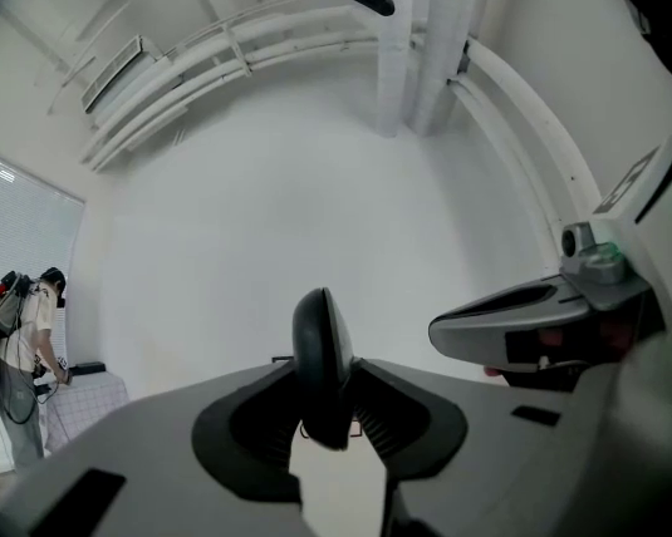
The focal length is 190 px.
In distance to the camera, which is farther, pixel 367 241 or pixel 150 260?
pixel 150 260

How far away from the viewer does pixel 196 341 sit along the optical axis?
0.791 metres

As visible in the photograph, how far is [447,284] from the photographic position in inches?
29.15

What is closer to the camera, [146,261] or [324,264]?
[324,264]

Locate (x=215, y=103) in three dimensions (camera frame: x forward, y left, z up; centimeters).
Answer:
(120.1, 109.7, 155.0)

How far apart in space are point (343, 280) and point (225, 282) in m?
0.576

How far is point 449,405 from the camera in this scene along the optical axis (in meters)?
0.054

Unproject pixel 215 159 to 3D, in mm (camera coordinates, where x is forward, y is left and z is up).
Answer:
(1015, 803, 737)

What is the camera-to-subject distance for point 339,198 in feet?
2.813

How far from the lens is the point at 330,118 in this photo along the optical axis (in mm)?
972

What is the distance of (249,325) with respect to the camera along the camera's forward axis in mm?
786

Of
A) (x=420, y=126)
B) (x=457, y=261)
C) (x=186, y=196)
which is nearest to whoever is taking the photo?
(x=457, y=261)

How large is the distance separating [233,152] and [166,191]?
2.040 feet

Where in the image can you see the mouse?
[320, 360]

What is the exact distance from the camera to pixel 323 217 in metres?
0.848

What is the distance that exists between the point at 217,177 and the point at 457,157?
4.617 feet

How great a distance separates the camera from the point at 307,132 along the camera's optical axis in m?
0.966

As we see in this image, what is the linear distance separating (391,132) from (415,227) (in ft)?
1.857
